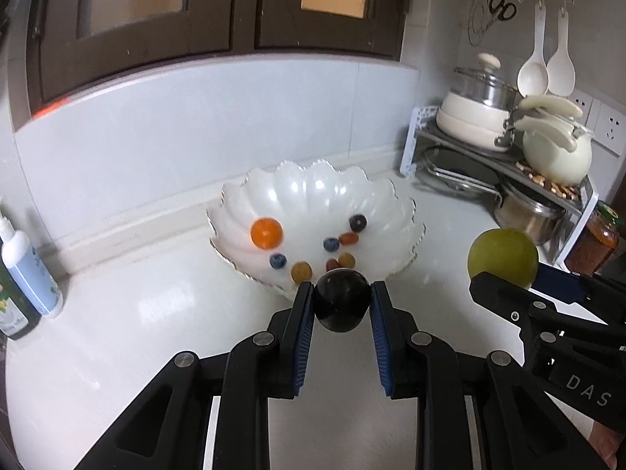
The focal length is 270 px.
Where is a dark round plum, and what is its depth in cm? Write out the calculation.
Position in the image: (343, 291)
Opposite edges: (315, 286), (365, 311)
Size in pixels = √((365 − 315)² + (311 − 286)²) = 56 px
Actual size ≈ 2.5 cm
Depth = focal length × actual size / size in pixels = 270 × 2.5 / 56 = 12.1 cm
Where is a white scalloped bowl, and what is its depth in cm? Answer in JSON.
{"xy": [314, 201], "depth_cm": 45.3}
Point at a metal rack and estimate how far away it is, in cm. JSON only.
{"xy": [422, 123], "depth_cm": 52.7}
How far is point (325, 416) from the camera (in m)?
0.201
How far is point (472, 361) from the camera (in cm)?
6.9
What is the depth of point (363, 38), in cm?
47.2
